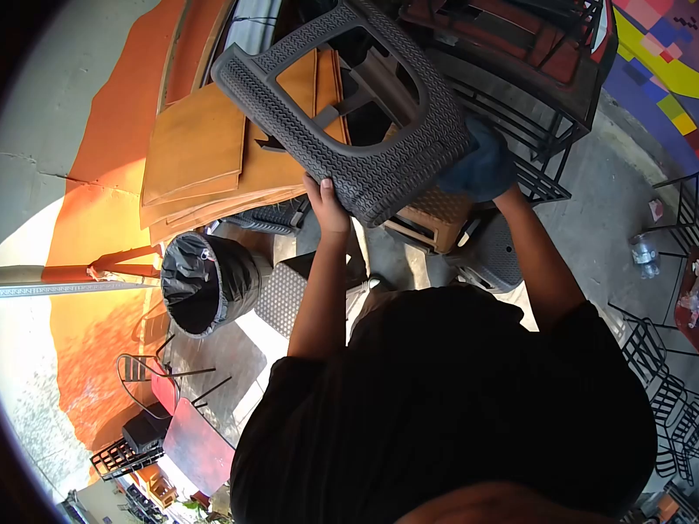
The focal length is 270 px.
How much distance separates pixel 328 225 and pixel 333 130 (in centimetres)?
37.3

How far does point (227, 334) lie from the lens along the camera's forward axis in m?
1.91

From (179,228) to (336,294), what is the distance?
2.492 feet

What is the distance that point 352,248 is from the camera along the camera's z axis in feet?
5.59

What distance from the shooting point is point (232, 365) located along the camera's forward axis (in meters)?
1.93

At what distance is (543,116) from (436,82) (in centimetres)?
150.8

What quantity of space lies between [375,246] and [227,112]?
1166mm

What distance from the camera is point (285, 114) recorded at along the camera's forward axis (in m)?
0.40

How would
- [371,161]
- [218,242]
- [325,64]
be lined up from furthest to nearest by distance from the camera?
[218,242], [325,64], [371,161]

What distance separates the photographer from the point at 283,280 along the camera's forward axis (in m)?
1.12

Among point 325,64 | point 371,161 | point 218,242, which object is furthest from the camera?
point 218,242

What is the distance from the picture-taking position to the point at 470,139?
14.92 inches

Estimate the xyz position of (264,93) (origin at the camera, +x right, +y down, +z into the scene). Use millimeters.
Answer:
(-161, -294, 392)

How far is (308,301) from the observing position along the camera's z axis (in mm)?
469

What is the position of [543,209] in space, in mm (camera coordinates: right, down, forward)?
(1197, -335, 1331)

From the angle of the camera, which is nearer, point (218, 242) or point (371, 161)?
point (371, 161)

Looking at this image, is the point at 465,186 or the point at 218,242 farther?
the point at 218,242

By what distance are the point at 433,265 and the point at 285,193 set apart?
114.9cm

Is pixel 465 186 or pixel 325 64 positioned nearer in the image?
pixel 465 186

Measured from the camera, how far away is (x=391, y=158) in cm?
38.8

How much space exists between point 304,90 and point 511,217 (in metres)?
0.69

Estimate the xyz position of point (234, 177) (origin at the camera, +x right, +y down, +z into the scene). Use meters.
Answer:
(-0.351, -0.249, 0.725)

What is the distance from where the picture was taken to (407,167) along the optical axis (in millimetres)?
389
